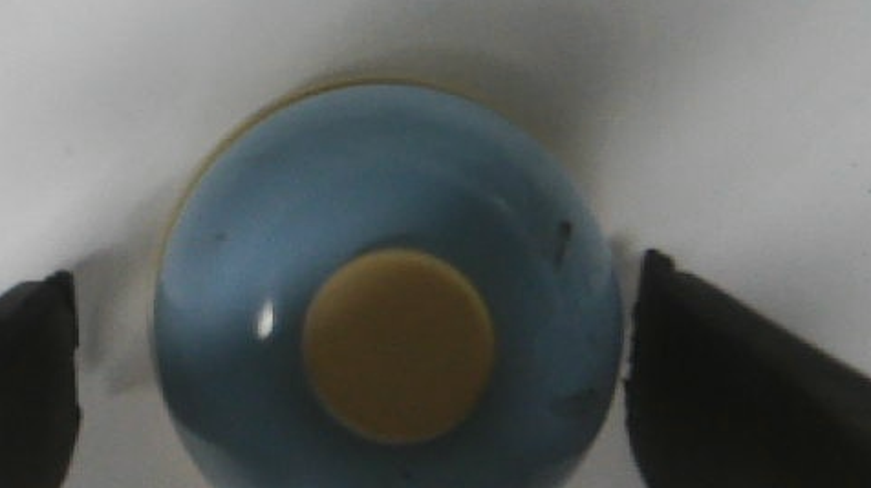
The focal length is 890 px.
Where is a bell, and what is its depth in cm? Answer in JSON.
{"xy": [387, 318], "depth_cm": 9.3}
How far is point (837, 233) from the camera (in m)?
0.133
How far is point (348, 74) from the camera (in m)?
0.135
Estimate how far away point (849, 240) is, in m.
0.133
